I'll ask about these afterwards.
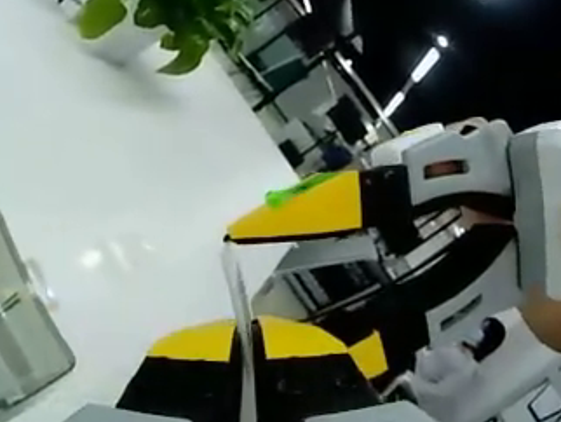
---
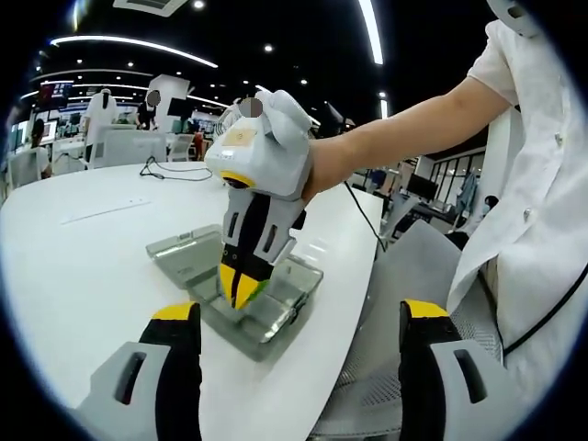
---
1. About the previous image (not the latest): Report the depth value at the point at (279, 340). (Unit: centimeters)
9.3 centimeters.
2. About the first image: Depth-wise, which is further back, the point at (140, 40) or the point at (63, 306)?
The point at (140, 40).
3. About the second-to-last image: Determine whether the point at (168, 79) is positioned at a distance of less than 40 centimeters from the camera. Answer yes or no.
No.
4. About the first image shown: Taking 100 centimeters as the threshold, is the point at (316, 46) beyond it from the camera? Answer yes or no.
Yes.
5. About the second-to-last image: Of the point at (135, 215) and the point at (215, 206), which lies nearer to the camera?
The point at (135, 215).
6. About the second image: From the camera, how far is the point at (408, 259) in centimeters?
32.5 centimeters.
